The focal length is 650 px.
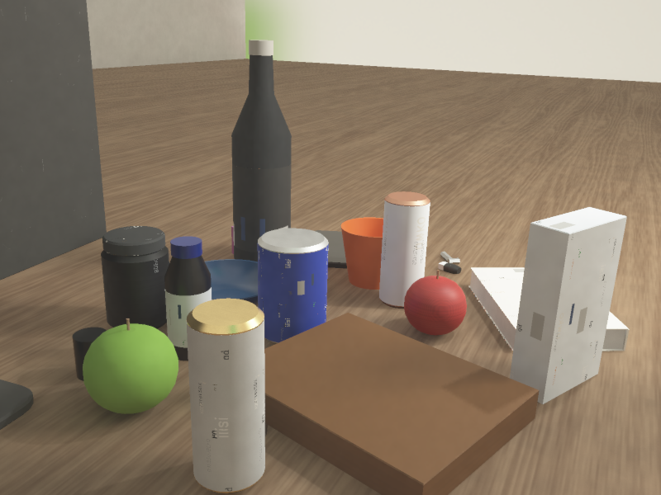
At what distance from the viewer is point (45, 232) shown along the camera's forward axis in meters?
0.66

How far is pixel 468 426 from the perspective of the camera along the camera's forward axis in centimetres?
50.9

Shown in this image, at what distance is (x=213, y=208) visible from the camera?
118.0cm

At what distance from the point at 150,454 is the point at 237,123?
0.44 meters

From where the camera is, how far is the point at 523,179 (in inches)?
58.24

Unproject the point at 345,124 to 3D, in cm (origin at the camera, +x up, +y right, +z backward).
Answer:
(41.1, 5.1, -218.8)

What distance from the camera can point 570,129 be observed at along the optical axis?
88.54 inches

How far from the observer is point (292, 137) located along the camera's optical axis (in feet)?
6.32

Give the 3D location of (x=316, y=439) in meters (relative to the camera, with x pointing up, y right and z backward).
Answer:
(-0.150, -0.011, -0.511)

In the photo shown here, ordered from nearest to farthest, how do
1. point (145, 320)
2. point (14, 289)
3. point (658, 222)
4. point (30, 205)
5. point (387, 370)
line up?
1. point (387, 370)
2. point (30, 205)
3. point (145, 320)
4. point (14, 289)
5. point (658, 222)

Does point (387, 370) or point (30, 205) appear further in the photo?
point (30, 205)

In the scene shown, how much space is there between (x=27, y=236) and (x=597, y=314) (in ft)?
1.81

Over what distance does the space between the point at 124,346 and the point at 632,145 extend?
1829mm

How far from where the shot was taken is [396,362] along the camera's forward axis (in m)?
0.60

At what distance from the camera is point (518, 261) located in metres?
0.96

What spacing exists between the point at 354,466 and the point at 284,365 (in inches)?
5.19

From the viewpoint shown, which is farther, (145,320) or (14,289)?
(14,289)

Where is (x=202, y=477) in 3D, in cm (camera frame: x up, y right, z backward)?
(-16.5, -9.2, -46.8)

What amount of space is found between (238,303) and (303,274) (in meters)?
0.20

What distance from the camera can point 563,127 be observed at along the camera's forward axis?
7.487 feet

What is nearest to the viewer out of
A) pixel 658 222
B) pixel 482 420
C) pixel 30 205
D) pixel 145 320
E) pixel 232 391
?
pixel 232 391

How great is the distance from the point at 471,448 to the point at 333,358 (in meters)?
0.16
